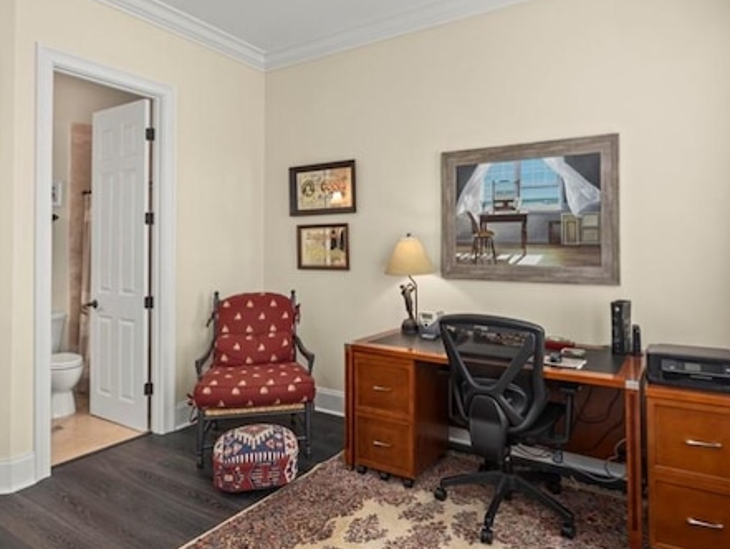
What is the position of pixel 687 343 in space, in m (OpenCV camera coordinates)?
(1.69, 0.35, 2.57)

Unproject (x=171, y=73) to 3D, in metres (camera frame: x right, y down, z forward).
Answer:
(-1.39, -1.46, 3.42)

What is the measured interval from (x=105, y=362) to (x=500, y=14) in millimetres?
3766

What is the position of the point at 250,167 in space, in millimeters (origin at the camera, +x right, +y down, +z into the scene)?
(-973, -921, 4111)

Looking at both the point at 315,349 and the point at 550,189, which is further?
the point at 315,349

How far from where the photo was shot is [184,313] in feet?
11.9

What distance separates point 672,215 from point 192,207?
3.13 metres

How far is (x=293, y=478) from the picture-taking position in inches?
110

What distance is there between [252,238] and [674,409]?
320 centimetres

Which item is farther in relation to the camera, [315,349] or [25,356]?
[315,349]

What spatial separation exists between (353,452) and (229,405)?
2.59ft

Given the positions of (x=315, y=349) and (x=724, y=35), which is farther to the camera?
(x=315, y=349)

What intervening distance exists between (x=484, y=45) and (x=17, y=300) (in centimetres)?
317

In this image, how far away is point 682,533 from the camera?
6.69 ft

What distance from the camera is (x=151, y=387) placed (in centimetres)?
353

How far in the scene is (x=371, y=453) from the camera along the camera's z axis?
286 centimetres

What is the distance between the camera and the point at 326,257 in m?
3.84

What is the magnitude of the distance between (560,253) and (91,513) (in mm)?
2838

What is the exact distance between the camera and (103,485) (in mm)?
2778

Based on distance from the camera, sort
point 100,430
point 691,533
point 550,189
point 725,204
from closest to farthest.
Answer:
1. point 691,533
2. point 725,204
3. point 550,189
4. point 100,430

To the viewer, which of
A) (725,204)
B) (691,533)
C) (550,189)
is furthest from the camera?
(550,189)

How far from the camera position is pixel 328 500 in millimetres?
2607

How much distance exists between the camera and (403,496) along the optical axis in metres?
2.64
